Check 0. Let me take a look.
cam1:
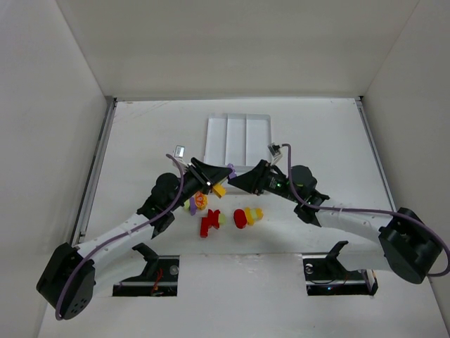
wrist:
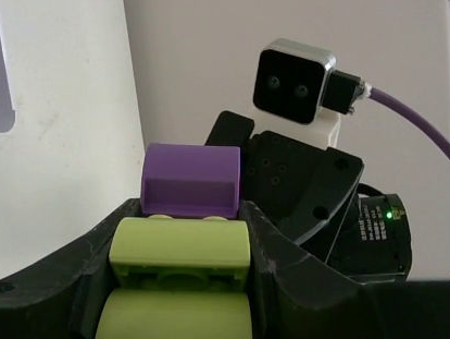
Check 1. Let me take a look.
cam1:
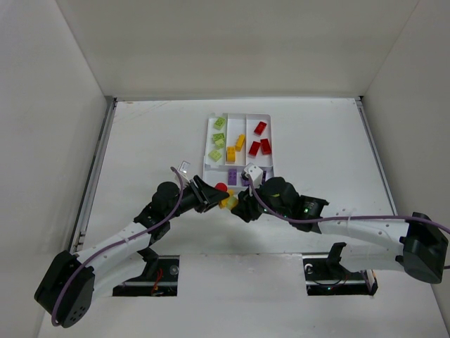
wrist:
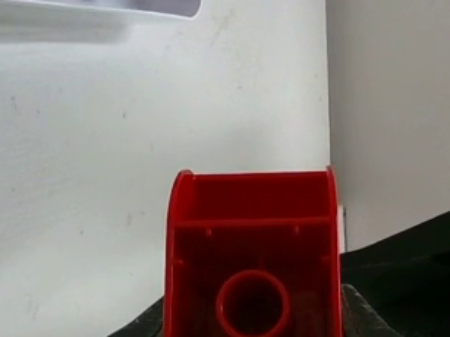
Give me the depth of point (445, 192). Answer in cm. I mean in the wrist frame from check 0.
about 76.4 centimetres

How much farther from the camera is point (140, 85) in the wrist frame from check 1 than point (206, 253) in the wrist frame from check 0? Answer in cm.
25.7 centimetres

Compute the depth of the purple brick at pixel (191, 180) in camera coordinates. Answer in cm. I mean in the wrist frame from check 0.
about 14.3 centimetres

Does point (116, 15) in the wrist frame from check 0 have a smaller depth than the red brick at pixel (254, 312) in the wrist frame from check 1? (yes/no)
no

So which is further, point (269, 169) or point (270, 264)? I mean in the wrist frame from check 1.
point (269, 169)

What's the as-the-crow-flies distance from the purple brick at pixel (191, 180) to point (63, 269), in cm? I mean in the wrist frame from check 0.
about 6.4 centimetres

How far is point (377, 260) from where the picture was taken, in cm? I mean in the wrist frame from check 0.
about 28.7 centimetres

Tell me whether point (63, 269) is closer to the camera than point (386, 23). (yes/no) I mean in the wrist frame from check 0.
yes

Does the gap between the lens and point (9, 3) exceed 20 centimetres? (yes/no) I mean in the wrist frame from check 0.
yes

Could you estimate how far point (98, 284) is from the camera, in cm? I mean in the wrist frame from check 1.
about 32.0 centimetres

